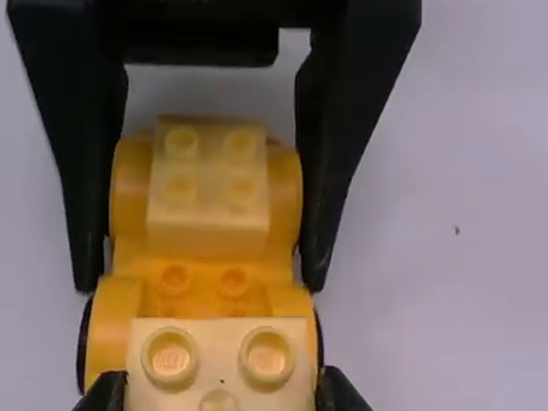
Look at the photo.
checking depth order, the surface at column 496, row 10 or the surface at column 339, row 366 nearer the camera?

surface at column 339, row 366

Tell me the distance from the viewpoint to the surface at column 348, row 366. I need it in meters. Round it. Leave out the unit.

0.16

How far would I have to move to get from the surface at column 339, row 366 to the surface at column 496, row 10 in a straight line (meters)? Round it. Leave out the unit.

0.20

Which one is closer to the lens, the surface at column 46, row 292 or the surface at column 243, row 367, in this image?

surface at column 243, row 367

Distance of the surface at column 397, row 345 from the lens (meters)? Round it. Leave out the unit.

0.17

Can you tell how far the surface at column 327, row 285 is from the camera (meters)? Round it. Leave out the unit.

0.18

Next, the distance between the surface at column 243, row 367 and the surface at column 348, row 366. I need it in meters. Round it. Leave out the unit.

0.08

